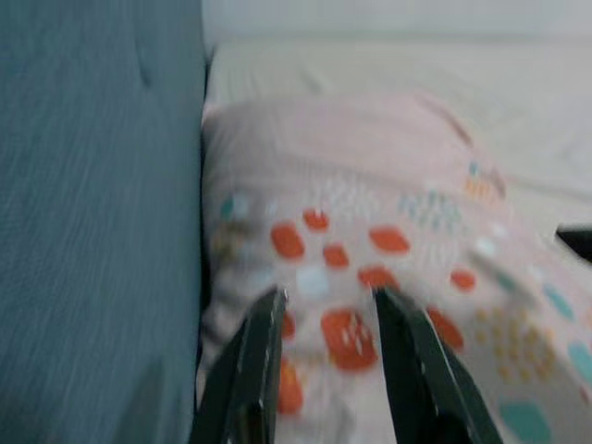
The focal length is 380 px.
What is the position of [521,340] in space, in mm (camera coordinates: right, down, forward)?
(156, 83, 265)

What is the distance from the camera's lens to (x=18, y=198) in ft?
0.284

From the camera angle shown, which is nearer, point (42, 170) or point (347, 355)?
point (42, 170)

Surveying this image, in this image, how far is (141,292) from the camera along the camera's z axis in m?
0.173

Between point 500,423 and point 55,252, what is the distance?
0.258m

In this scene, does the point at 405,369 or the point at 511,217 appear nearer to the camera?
the point at 405,369

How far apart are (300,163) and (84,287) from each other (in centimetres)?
27.5

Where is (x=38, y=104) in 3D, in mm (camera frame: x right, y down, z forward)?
(-66, -30, 95)

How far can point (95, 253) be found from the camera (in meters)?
0.126

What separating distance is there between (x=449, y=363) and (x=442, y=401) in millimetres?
10

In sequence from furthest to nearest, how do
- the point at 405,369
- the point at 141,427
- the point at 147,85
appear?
1. the point at 147,85
2. the point at 141,427
3. the point at 405,369

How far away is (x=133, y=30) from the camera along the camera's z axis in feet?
0.652

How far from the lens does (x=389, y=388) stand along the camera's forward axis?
93mm

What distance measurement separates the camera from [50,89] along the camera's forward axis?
0.101m

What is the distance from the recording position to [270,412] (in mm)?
80

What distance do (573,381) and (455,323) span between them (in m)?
0.084

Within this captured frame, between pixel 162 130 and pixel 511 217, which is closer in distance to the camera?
pixel 162 130

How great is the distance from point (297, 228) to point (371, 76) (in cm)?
56.7

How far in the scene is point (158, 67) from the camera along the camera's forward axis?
0.819ft

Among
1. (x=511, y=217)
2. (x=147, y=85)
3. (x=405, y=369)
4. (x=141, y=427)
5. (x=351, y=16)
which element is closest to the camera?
(x=405, y=369)

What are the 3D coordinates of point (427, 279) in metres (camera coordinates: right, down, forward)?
(0.098, 0.044, 0.289)

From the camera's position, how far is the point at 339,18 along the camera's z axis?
0.858m

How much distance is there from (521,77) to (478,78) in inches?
4.10
